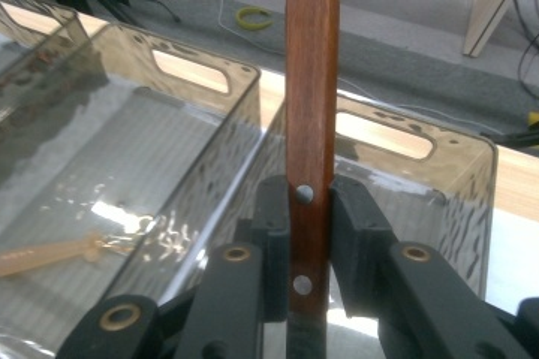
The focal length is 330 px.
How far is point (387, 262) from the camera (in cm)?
6.8
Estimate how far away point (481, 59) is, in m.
1.517
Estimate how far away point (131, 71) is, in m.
0.340
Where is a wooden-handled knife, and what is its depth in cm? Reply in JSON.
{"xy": [310, 135], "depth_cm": 8.6}
